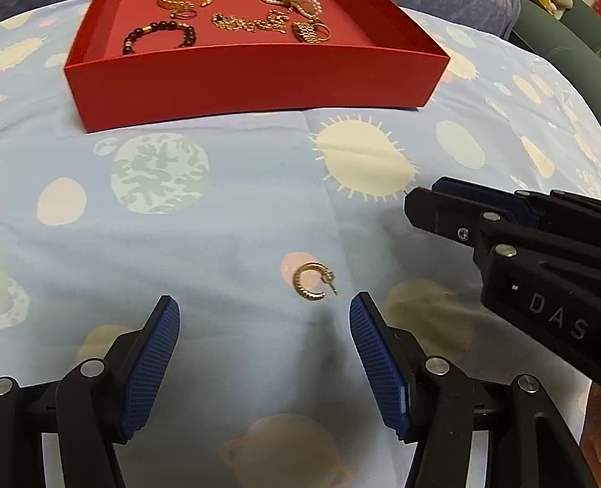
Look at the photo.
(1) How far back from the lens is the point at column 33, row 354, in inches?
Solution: Roughly 4.1 in from the viewpoint.
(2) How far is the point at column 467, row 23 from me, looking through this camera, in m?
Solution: The point at column 467, row 23 sits about 0.779 m away.
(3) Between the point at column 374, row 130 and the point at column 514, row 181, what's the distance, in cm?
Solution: My estimate is 13.1 cm.
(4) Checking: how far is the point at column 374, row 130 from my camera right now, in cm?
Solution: It's about 20.8 cm away.
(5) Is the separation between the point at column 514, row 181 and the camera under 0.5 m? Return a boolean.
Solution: True
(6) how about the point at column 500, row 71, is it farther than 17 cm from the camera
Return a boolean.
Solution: True
